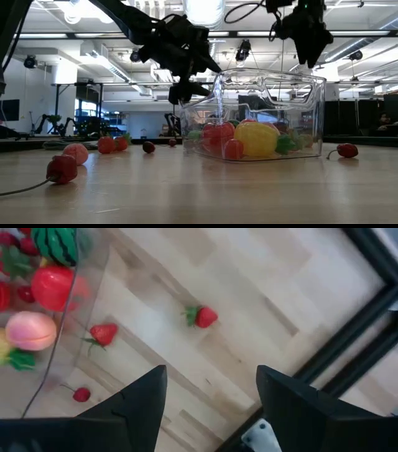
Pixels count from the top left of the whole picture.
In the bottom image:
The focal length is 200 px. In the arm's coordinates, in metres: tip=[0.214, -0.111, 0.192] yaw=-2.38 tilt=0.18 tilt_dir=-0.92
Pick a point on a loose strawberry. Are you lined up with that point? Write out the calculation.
Loose strawberry: at (203, 316)
Where the gripper would land: (203, 329)
Error right in the picture ≈ 0.000 m
Error up in the picture ≈ 0.018 m
Picture right, in the arm's axes = (cos(yaw), sin(yaw)) = (cos(-2.38), sin(-2.38)) = (-0.724, -0.690)
Picture up, in the arm's axes = (-sin(yaw), cos(yaw)) = (0.690, -0.724)
Move = error right × picture right + error up × picture up = 0.000 × (-0.724, -0.690) + 0.018 × (0.690, -0.724) = (0.012, -0.013) m
New position = tip + move = (0.214, -0.111) + (0.012, -0.013) = (0.226, -0.124) m
Distance to move = √(0.012² + (-0.013)²) = 0.018 m
Lined up (within 0.02 m)? 0.018 < 0.02, so yes
